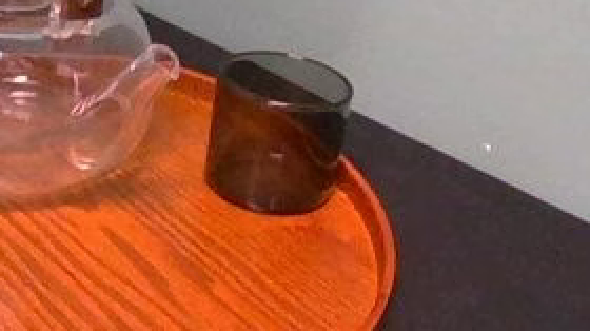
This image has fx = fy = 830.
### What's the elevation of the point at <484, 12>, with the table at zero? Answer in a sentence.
Measured up from the table, the point at <484, 12> is at 89mm.

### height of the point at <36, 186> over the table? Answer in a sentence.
Relative to the table, the height of the point at <36, 186> is 19mm.

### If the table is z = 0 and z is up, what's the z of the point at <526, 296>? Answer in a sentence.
Measured up from the table, the point at <526, 296> is at 0mm.

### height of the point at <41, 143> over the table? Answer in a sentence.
The point at <41, 143> is 39mm above the table.

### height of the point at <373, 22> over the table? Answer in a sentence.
The point at <373, 22> is 57mm above the table.

